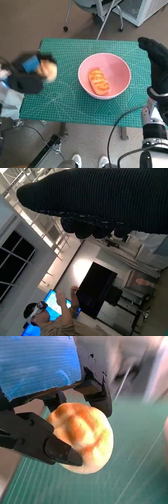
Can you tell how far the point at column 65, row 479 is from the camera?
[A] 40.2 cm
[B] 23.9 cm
[B] 23.9 cm

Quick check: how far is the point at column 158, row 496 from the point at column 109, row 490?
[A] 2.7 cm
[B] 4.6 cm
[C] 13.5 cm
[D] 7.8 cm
[D] 7.8 cm

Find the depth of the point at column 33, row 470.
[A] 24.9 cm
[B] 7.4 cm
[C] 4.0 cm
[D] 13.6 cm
[A] 24.9 cm

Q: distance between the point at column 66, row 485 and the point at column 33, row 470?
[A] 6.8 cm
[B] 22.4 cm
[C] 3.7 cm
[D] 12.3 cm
[A] 6.8 cm

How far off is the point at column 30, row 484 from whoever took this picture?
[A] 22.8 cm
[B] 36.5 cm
[A] 22.8 cm

